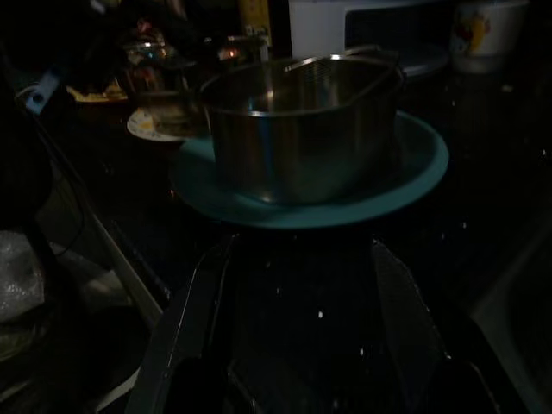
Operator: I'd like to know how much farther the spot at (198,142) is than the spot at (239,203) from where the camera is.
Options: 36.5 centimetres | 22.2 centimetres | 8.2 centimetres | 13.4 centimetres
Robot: 8.2 centimetres
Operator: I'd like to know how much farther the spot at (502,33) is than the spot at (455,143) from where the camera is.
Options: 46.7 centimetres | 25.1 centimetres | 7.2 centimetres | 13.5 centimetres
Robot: 13.5 centimetres
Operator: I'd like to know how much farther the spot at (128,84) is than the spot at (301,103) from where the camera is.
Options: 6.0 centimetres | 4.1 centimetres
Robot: 6.0 centimetres
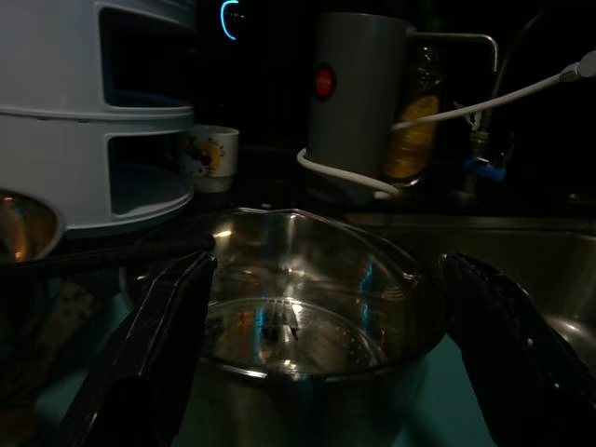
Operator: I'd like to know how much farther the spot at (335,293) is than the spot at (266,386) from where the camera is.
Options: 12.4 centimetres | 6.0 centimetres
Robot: 12.4 centimetres
